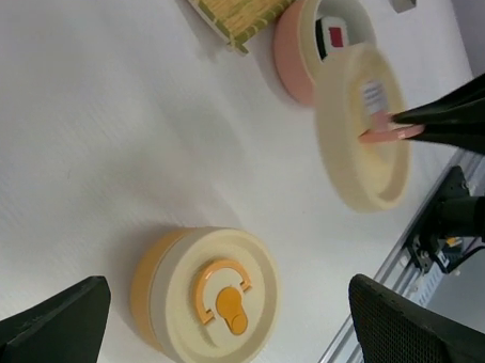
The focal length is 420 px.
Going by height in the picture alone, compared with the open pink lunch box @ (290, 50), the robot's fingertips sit lower.
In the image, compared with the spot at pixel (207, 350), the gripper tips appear higher.
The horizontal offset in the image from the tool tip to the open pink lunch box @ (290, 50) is 0.063m right.
